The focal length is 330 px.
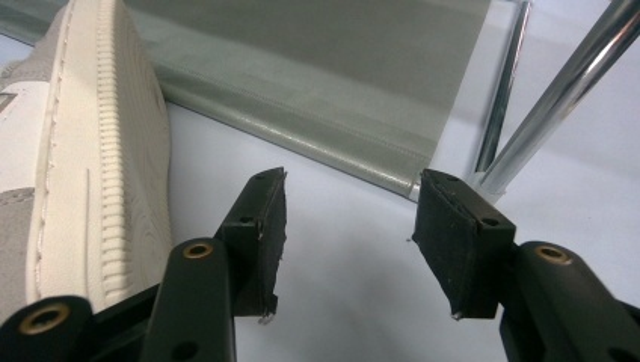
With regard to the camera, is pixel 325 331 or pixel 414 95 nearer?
pixel 325 331

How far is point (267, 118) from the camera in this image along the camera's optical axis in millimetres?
192

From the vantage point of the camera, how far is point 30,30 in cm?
23.8

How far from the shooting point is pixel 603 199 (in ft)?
0.563

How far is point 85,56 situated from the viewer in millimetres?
115

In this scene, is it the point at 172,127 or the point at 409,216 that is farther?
the point at 172,127

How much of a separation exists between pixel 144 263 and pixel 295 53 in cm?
18.1

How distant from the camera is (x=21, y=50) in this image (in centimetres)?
23.1

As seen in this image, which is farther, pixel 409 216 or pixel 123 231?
pixel 409 216

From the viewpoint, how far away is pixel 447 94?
21.4 cm

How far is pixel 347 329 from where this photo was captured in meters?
0.131

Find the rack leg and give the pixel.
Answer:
[559, 97]

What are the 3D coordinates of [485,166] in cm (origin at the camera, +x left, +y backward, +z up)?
(-9.0, -17.7, 0.8)

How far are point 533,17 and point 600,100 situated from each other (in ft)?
0.329

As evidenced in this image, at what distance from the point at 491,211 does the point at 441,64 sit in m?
0.189

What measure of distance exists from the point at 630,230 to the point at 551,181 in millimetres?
39

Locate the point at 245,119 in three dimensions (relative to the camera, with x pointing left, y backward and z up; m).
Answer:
(0.043, -0.189, 0.035)

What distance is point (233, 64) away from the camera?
22.6 cm
